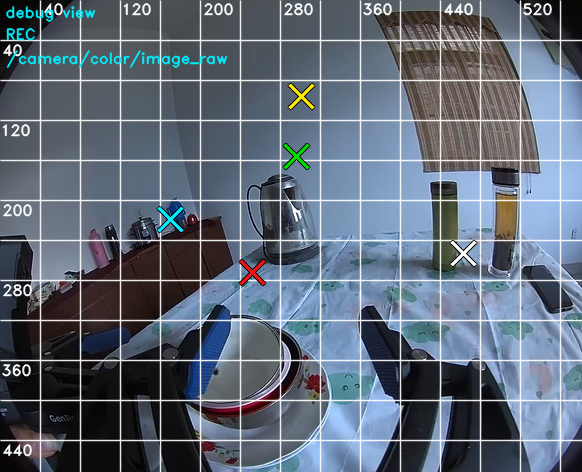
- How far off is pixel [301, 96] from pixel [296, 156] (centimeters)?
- 56 centimeters.
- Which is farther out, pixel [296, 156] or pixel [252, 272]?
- Pixel [296, 156].
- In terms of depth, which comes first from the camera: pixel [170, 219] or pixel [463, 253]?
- Pixel [463, 253].
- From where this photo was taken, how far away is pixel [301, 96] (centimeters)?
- 158 centimeters.
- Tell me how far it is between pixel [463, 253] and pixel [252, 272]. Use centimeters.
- 57 centimeters.
